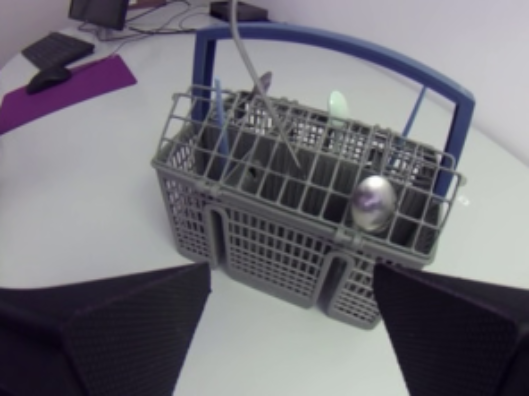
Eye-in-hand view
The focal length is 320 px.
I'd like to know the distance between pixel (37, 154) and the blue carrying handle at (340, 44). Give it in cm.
Approx. 50.2 cm.

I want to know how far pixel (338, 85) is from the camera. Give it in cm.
Approx. 64.1 cm.

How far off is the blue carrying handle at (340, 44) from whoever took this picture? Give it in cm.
Approx. 17.9 cm.

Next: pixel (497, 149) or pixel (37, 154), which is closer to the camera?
Pixel (37, 154).

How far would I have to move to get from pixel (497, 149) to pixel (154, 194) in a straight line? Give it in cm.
Approx. 62.9 cm.

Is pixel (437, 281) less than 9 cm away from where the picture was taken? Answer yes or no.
Yes.

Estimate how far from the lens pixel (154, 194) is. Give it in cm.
Approx. 38.1 cm.

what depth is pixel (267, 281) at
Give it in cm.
Approx. 27.9 cm.

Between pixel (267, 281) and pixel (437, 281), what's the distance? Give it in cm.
Approx. 22.0 cm.

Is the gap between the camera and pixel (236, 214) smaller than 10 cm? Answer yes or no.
No.

